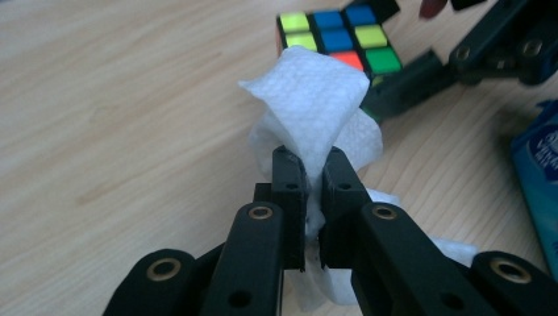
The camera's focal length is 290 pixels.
Q: Any idea how far the point at (362, 298) is from the white wet wipe at pixel (316, 99)? Use a full sentence.
A: As the crow flies, the point at (362, 298) to the white wet wipe at pixel (316, 99) is 5.6 cm.
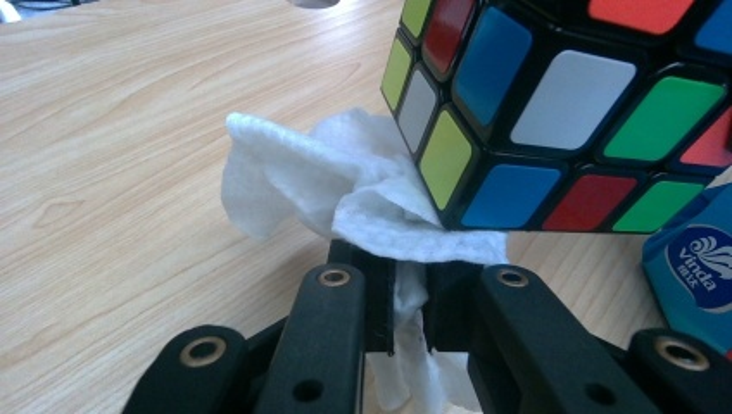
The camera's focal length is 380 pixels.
Q: Any idea how far the point at (427, 104) is from the cube at pixel (551, 112)? Use a full sentence.
A: As the crow flies, the point at (427, 104) to the cube at pixel (551, 112) is 2.9 cm.
